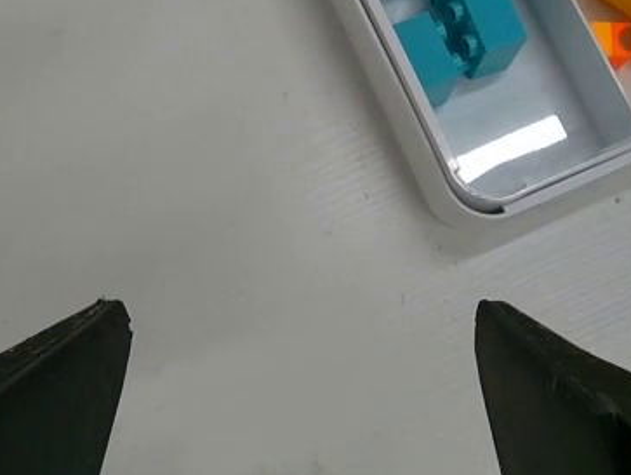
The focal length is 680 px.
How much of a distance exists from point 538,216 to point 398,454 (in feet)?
0.409

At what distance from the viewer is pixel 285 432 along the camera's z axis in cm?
30.0

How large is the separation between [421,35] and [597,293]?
0.458 feet

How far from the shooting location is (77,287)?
31.0 centimetres

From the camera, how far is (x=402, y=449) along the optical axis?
0.298 metres

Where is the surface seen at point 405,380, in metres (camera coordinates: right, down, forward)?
(0.040, 0.063, 0.302)

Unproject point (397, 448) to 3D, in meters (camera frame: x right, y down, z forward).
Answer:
(0.036, 0.093, 0.298)

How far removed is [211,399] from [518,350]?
0.689 ft

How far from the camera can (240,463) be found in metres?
0.298

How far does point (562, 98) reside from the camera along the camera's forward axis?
0.310 metres

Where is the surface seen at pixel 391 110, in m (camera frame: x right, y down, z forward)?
(0.034, -0.056, 0.298)

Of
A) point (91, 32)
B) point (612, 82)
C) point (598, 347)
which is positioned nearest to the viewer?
point (612, 82)

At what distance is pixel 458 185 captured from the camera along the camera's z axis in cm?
26.6

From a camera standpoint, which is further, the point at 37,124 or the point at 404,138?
the point at 37,124

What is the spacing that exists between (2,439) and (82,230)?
23.1 cm

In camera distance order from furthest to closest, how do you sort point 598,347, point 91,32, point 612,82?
point 91,32, point 598,347, point 612,82

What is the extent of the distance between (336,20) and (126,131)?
113 mm

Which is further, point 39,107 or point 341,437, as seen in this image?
point 39,107

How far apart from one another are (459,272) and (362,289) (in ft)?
0.148

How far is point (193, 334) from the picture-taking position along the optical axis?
306mm

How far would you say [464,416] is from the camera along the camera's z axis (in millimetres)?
300

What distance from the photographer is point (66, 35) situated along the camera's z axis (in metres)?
0.327

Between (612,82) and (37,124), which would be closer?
(612,82)
